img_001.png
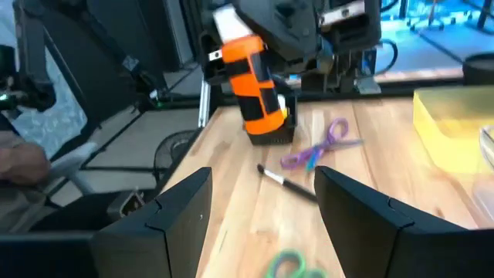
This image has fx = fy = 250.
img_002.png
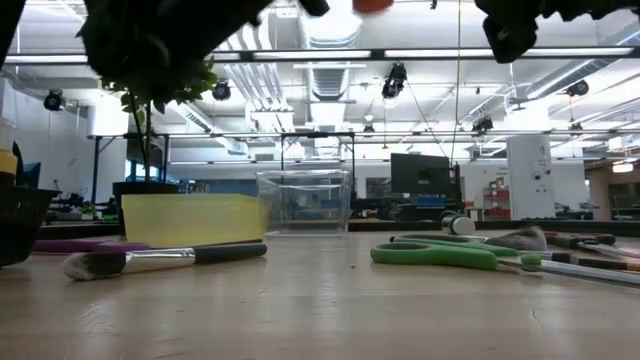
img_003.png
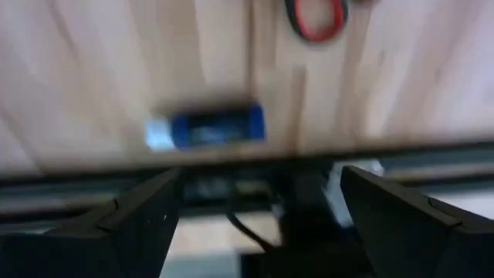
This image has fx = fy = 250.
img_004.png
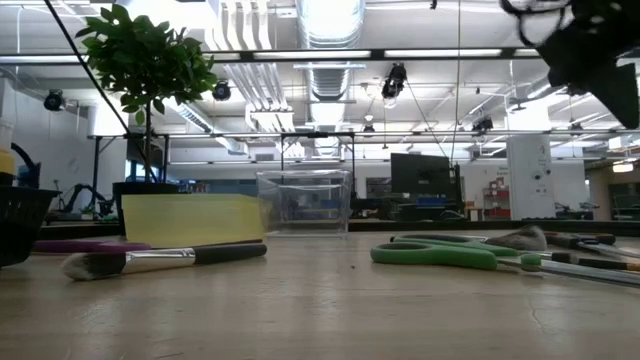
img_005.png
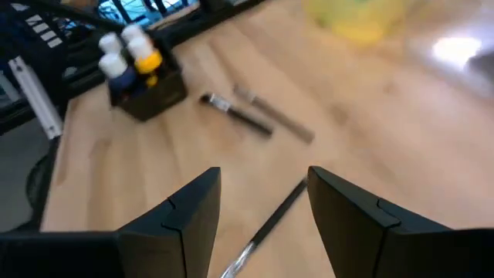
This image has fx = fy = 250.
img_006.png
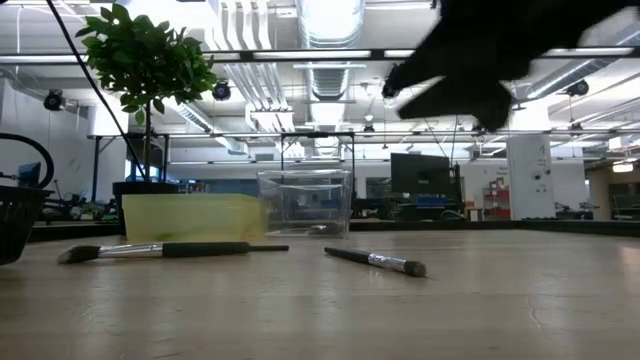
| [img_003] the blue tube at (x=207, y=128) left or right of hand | left |
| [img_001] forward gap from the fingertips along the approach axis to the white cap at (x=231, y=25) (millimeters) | 109 |
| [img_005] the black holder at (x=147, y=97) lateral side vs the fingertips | left |
